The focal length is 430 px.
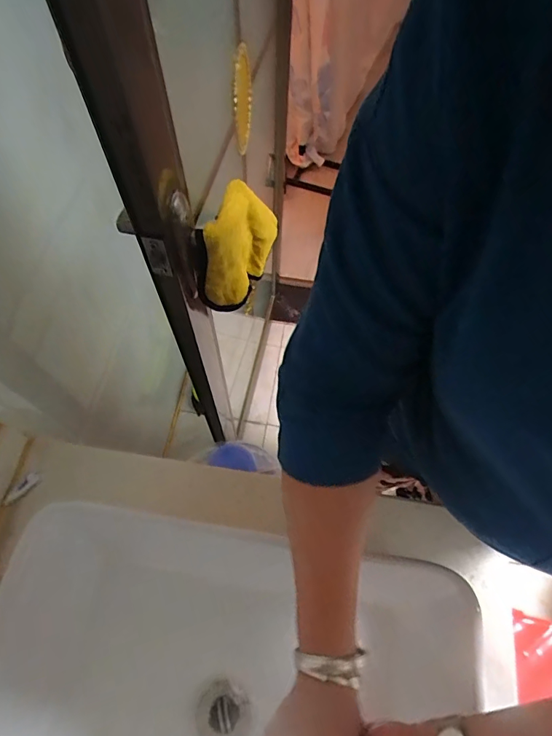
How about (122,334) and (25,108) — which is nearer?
(25,108)

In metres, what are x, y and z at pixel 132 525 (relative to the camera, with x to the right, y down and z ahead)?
(-0.157, 0.173, 0.475)

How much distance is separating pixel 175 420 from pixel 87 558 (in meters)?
0.793

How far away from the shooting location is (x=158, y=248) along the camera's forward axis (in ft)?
1.390

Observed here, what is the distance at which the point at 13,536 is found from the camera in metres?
0.549

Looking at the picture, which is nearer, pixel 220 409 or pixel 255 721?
pixel 255 721

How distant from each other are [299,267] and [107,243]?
706 mm

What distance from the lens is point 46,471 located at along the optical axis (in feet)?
1.863

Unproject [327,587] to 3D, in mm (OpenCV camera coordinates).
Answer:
(43, 185, 364)

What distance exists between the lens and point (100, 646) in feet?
1.455

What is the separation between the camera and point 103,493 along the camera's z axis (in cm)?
56.0

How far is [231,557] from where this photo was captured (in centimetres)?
50.1

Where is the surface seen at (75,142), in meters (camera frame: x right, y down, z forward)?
(-0.238, -0.267, 0.512)

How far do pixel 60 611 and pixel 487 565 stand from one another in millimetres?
487

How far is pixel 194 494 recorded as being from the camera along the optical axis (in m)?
0.569

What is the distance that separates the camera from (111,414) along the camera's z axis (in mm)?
1125

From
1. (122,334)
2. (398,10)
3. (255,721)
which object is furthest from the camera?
(398,10)

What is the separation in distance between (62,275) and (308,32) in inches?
34.04

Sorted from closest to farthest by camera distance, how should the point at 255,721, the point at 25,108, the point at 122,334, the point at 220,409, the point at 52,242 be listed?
the point at 25,108 < the point at 255,721 < the point at 52,242 < the point at 122,334 < the point at 220,409

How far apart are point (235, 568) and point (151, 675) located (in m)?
0.131

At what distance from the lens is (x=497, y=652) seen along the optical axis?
1.598 ft

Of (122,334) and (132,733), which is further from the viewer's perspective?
(122,334)

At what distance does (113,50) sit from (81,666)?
537 mm
